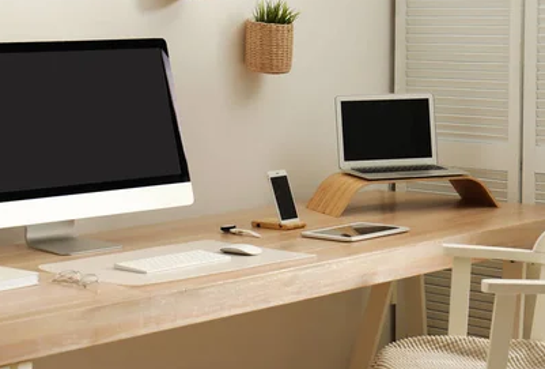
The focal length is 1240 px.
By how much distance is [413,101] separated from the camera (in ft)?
12.4

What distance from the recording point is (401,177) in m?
3.59

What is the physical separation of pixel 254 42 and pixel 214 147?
32 cm

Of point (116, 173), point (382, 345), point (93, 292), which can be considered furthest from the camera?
point (382, 345)

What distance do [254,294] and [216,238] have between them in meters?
0.47

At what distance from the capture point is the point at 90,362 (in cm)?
326

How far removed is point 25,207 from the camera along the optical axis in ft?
9.11

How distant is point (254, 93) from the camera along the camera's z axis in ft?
12.2

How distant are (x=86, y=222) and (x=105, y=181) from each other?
0.32 metres

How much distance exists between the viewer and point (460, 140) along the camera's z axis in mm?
4054

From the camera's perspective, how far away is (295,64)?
385 cm

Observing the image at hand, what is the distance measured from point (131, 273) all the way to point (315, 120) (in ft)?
4.58

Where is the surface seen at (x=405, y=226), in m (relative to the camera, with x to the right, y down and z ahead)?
(0.36, 0.11, 3.37)

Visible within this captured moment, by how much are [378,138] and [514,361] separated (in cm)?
105

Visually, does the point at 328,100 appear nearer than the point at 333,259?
No

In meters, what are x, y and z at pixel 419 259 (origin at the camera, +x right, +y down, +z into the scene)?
(0.37, 0.19, 3.13)

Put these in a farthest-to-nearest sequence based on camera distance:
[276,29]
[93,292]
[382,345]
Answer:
[382,345] > [276,29] > [93,292]

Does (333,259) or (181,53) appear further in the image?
(181,53)

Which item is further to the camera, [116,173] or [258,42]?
[258,42]

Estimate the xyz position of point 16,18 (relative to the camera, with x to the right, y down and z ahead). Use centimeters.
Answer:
(-63, -41, 305)

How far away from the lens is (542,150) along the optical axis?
3843 mm

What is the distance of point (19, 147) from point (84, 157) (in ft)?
0.58

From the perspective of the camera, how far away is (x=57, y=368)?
317 cm
